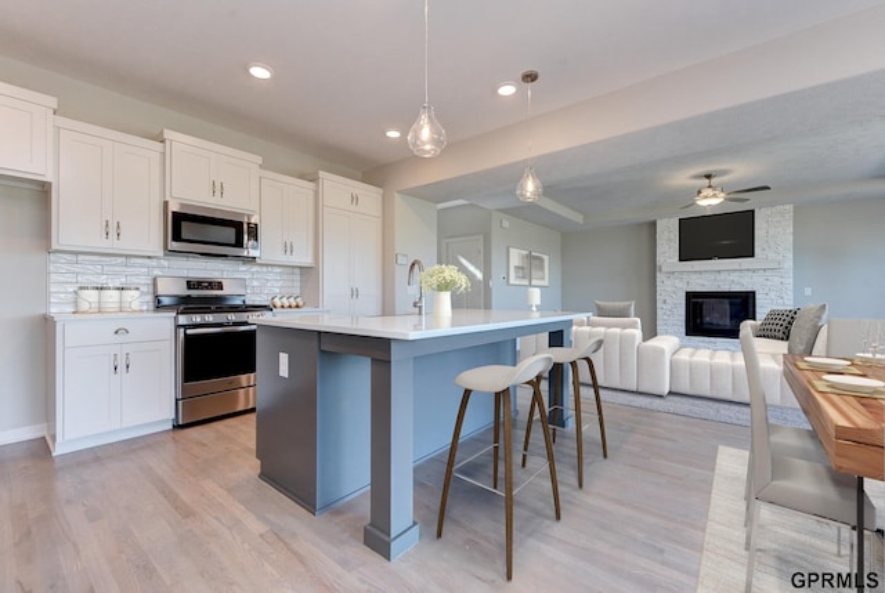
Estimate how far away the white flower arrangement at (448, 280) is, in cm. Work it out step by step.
Endpoints: (420, 278), (470, 281)
Real span ≈ 29.3 cm
Span in pixels = √((470 - 420)² + (281 - 278)²) = 50 px
Focal length ≈ 390 px
Depth = focal length · real span / span in pixels = 390 · 29.3 / 50 = 228.5 cm
